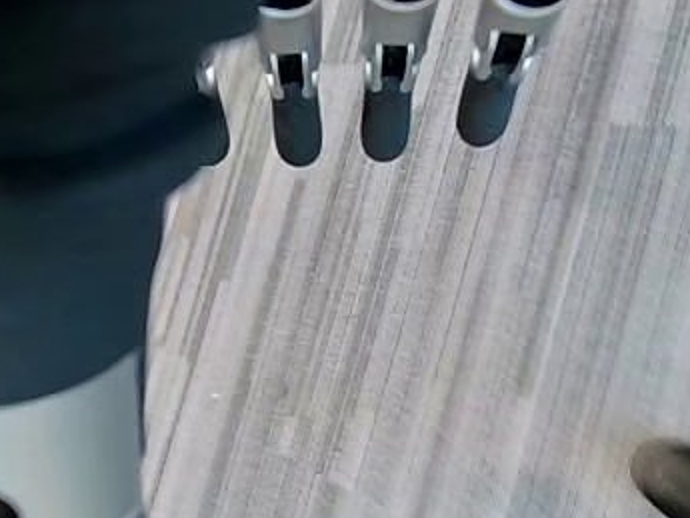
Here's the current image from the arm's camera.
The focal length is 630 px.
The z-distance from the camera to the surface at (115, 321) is 5.8 cm.
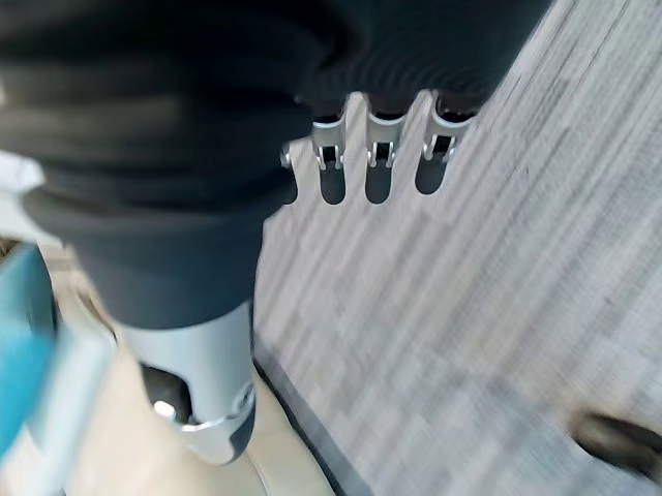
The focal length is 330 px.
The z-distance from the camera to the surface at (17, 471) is 90.3 cm.
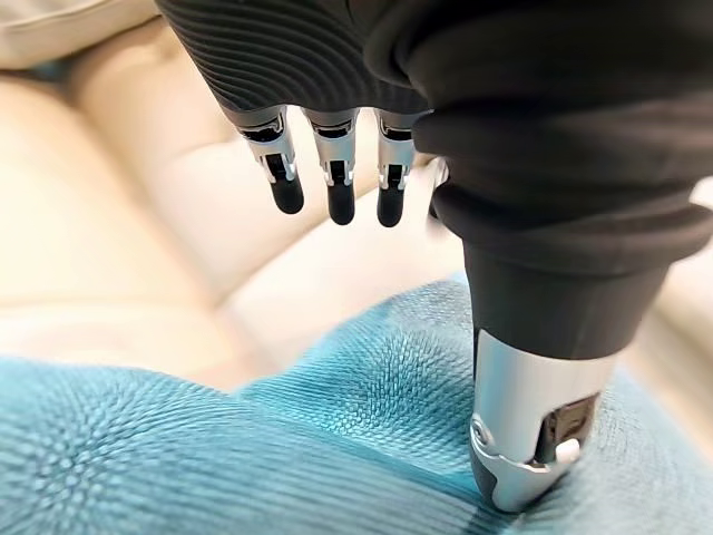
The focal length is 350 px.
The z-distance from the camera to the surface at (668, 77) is 3.9 cm.
